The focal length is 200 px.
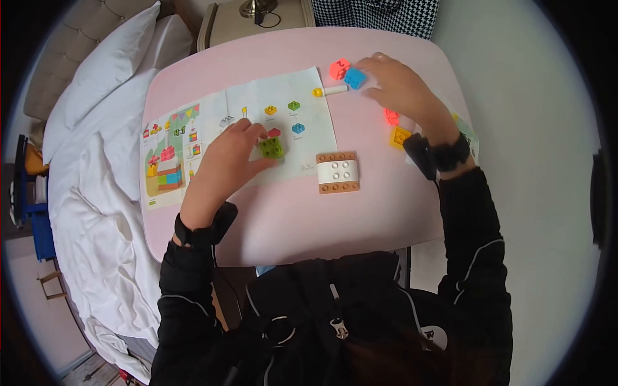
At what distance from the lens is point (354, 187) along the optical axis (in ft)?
1.00

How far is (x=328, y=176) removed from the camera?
293 mm

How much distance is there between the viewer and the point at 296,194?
0.32 m

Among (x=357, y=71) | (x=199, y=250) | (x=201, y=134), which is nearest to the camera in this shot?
(x=199, y=250)

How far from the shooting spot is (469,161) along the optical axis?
0.577 ft

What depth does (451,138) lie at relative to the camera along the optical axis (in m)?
0.18

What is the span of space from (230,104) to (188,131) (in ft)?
0.32

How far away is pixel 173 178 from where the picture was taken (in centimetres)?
32.6

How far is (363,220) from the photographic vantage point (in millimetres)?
320

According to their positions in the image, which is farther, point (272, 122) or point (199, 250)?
point (272, 122)

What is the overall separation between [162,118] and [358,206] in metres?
0.44

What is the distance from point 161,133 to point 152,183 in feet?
0.35

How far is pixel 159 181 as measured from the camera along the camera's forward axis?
1.074 feet

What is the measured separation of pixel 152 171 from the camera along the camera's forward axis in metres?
0.33

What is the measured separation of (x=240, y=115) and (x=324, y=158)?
169 mm

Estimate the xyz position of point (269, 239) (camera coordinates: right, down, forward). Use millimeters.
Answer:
(-60, 66, 324)

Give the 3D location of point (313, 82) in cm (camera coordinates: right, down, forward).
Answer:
(1.5, -20.9, 30.7)

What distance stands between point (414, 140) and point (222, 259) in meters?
0.37

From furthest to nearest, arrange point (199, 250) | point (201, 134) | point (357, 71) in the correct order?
1. point (201, 134)
2. point (357, 71)
3. point (199, 250)

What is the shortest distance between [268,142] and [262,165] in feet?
0.14

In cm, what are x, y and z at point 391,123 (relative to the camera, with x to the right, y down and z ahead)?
(15.2, -13.4, 30.4)

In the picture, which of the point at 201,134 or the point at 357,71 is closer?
the point at 357,71

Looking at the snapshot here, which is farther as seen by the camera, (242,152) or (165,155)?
(165,155)
